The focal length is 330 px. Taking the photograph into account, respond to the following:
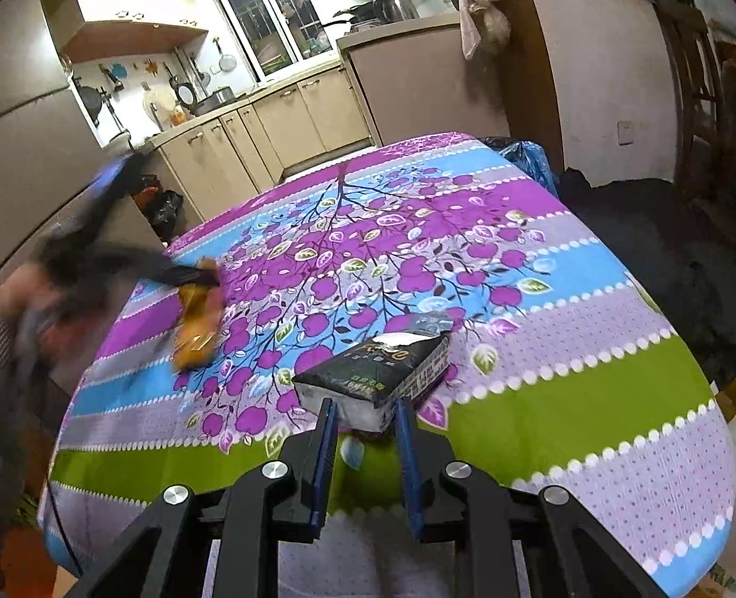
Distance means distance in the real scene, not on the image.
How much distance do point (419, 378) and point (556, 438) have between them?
0.07 metres

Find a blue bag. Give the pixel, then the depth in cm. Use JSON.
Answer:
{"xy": [525, 157], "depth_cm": 77.3}

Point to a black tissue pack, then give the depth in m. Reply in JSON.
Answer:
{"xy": [376, 367], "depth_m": 0.134}

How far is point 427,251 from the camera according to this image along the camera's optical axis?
9.74 inches

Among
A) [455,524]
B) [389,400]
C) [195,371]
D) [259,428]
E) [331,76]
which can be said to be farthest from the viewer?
[331,76]

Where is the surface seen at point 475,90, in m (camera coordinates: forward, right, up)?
(1.009, 0.400, 0.792)

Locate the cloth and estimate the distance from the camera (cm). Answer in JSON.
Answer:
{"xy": [553, 386], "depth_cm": 13.7}

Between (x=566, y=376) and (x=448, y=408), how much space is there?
6.2 cm

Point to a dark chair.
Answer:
(698, 82)

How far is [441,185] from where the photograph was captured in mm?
327

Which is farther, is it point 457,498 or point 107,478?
point 107,478

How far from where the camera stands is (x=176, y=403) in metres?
0.22

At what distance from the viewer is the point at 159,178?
3.672 feet

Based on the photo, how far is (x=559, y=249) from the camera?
0.667 ft

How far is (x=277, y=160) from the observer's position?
8.294 ft

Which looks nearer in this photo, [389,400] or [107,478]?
[389,400]

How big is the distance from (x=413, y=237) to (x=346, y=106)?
8.392ft

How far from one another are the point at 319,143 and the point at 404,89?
1.70m

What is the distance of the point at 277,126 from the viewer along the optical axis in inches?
94.23

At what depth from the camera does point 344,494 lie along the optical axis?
133 millimetres

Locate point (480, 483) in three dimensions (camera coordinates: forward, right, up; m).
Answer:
(0.066, 0.027, -0.043)
